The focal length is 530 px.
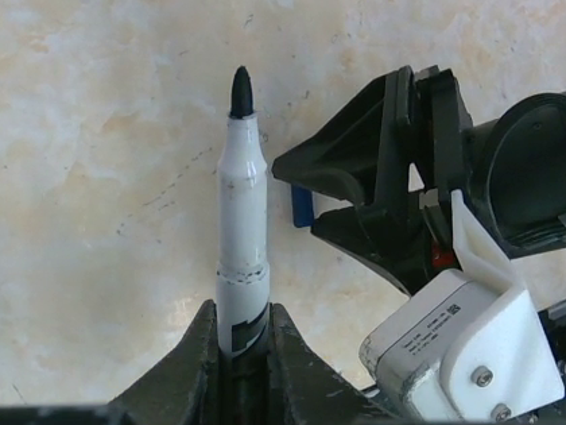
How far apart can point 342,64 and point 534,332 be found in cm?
22.5

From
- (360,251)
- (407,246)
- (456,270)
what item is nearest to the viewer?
(456,270)

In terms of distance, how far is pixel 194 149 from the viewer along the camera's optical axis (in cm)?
27.5

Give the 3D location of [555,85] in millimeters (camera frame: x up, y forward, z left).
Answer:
(108, 476, -234)

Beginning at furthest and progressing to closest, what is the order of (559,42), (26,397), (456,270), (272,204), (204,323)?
1. (559,42)
2. (272,204)
3. (26,397)
4. (456,270)
5. (204,323)

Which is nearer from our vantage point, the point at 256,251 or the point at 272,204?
the point at 256,251

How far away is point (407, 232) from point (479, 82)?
262mm

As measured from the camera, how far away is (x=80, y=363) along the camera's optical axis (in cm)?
23.5

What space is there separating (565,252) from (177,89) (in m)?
0.377

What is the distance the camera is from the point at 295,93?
31.5 cm

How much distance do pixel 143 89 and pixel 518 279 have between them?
7.49 inches

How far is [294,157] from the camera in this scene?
280mm

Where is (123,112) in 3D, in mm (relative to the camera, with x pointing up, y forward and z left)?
(48, 254, 78)

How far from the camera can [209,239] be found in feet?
0.911

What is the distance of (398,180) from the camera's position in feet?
0.670

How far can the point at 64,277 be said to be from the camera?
233 mm

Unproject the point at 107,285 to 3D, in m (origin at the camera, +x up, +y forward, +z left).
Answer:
(-0.035, 0.245, 0.084)

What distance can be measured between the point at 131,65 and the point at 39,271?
0.356 feet

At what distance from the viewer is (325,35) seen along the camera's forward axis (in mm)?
329

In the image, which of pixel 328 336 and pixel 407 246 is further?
pixel 328 336

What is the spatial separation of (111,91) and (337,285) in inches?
6.79

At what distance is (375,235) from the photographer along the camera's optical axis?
0.628 ft

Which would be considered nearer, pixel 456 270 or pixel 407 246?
pixel 456 270
